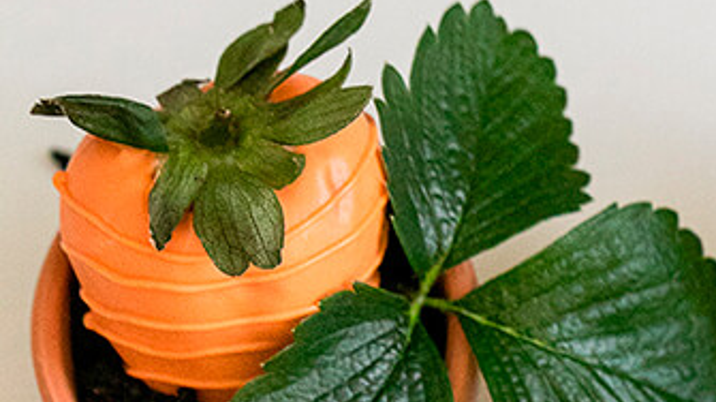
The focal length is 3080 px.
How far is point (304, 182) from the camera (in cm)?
42.6
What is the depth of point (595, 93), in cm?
49.5
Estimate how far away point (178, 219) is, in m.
0.421
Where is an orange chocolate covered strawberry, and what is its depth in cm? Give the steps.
Position in the image: (223, 210)
Opposite edges: (120, 356), (364, 5)
Span in pixels = √((364 − 120)² + (356 − 5)²) = 427 px
Physical span ≈ 5.9 cm
Depth = focal length × physical span ÷ span in pixels = 3080 × 5.9 ÷ 427 = 42.6 cm
